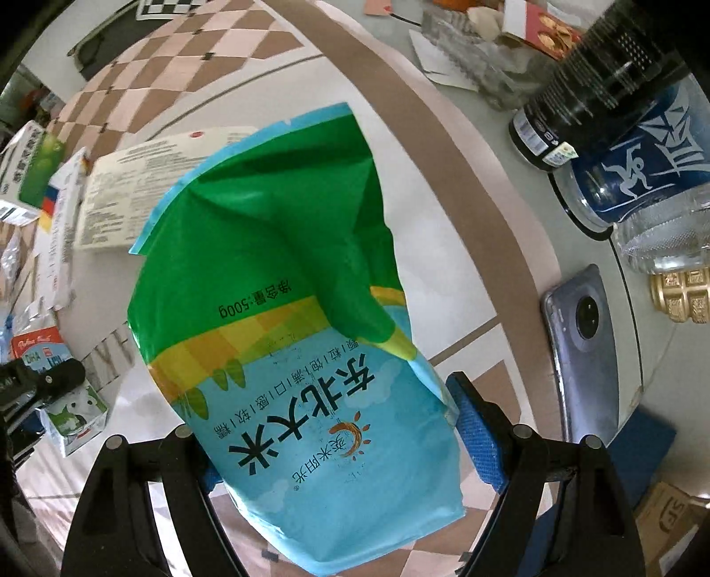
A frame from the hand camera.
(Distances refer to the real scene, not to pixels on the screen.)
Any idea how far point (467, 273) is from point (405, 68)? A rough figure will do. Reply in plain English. Between point (467, 273) and point (405, 68), the distance is 24cm.
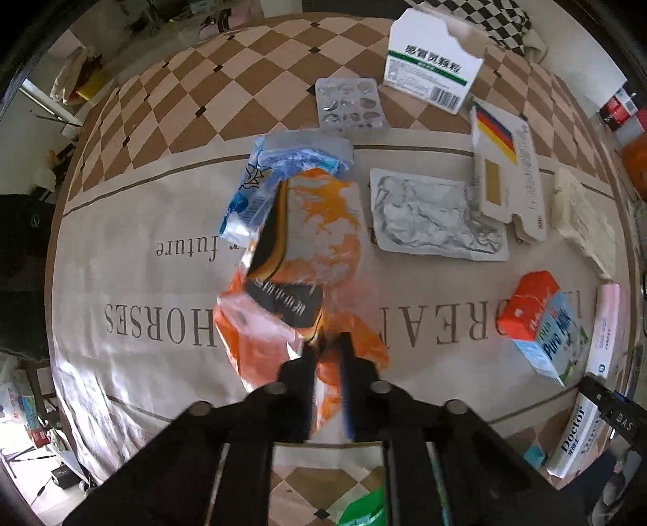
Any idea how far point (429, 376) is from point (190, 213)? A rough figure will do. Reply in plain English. Between point (429, 376) and point (190, 213), the distance is 21cm.
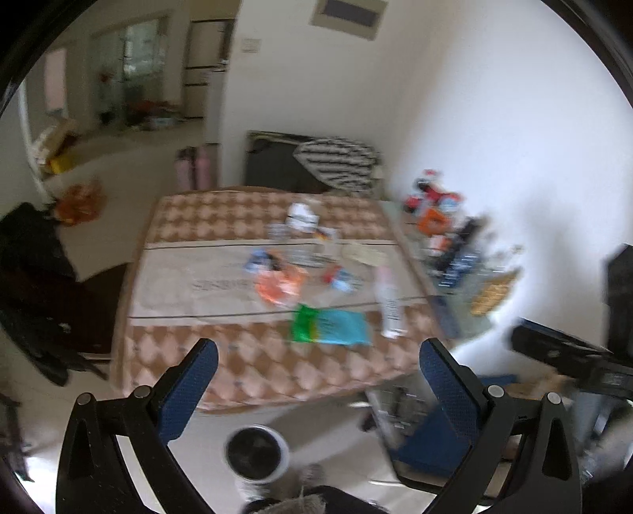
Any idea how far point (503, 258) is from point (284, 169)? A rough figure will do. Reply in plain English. Between point (503, 258) and point (284, 169), the distance is 120cm.
